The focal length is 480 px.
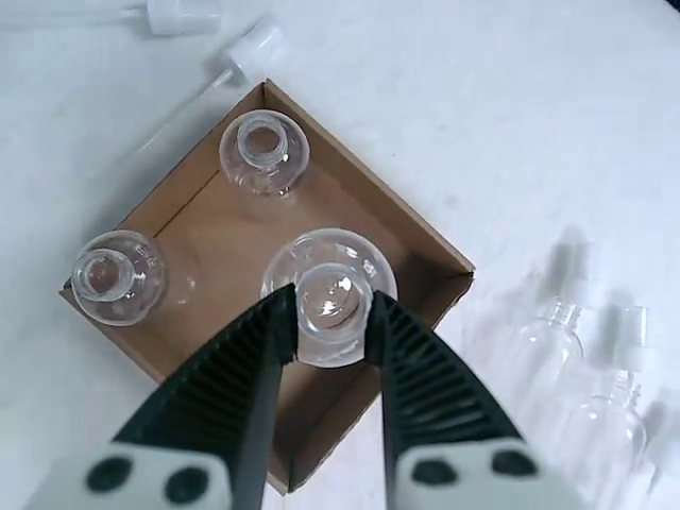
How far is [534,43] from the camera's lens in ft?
1.099

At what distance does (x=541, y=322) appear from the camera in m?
0.315

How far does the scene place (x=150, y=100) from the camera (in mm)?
307

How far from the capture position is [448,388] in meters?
0.098

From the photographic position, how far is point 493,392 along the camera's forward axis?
0.308m

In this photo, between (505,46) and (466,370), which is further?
(505,46)

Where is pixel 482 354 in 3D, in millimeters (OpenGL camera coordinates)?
(86, -64, -310)

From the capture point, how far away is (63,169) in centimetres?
29.8

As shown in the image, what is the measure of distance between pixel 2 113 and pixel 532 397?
38.1 centimetres

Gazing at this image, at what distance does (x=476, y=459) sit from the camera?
77mm

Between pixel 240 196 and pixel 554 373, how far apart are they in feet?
0.765

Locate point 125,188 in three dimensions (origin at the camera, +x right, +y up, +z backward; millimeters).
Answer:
(-140, 42, -300)

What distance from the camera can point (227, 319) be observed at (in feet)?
0.984

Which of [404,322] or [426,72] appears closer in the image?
[404,322]

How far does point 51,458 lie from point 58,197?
0.155 m

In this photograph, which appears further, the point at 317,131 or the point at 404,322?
the point at 317,131

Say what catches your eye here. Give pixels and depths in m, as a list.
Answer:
- table [554,129]: 0.330 m
- bottle [329,247]: 0.162 m
- box [374,180]: 0.268 m

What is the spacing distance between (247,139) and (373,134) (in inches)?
4.59
